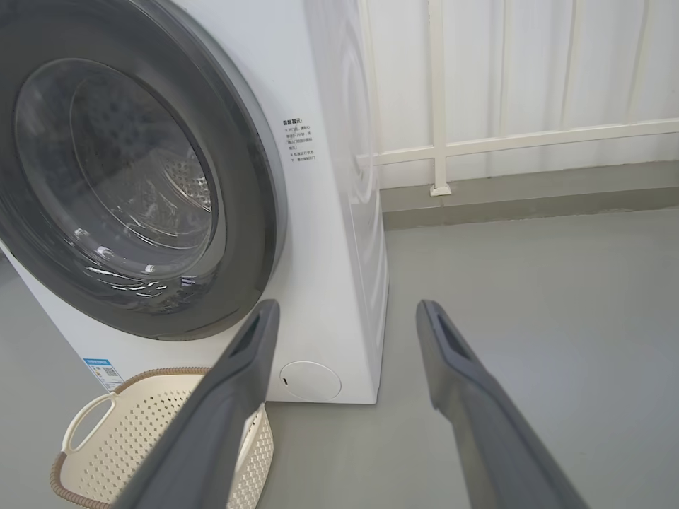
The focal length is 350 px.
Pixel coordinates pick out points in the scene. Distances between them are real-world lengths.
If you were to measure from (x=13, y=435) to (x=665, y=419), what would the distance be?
1.13m

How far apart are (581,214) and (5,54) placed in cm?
127.2

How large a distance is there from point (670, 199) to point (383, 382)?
37.77 inches

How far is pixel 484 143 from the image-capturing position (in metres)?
1.04

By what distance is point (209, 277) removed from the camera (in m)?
0.45

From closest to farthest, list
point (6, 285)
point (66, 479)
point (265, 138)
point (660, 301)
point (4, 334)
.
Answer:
point (265, 138), point (66, 479), point (660, 301), point (4, 334), point (6, 285)

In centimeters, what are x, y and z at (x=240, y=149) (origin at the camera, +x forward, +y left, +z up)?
(34.3, 9.8, 10.3)

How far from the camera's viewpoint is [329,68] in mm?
378

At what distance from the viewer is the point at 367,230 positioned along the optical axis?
1.784 feet

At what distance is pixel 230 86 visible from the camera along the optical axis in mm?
322

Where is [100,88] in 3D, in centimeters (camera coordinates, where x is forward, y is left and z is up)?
(38.7, 27.3, 18.9)

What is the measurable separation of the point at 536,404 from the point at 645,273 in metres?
0.47

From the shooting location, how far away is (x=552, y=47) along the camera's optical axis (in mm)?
911

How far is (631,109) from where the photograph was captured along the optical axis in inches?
37.12

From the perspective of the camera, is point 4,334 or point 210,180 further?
point 4,334

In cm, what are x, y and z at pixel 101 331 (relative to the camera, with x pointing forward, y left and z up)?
(58.3, 40.5, -13.1)

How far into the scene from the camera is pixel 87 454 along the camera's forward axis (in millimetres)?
486

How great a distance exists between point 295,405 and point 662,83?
1.23m

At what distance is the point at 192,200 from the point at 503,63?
3.029 feet

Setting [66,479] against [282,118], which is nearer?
[282,118]

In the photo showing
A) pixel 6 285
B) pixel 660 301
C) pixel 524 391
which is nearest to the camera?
pixel 524 391

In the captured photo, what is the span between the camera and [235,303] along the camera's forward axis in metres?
0.45
